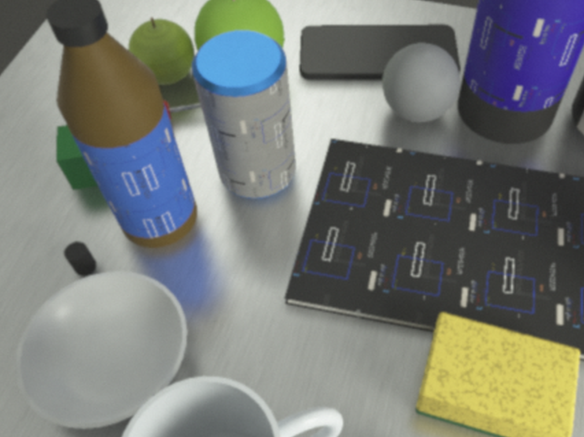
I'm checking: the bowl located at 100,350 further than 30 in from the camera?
no
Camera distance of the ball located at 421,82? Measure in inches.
20.0 in, roughly.
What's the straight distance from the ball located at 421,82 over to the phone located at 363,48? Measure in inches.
4.7 in
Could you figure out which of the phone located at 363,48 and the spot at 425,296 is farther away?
The farther one is the phone located at 363,48.
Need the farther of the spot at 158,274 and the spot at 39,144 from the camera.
The spot at 39,144 is further.
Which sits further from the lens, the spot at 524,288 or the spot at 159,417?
Probably the spot at 524,288.
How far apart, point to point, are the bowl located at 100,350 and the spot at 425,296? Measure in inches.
I'd say 9.2 in.
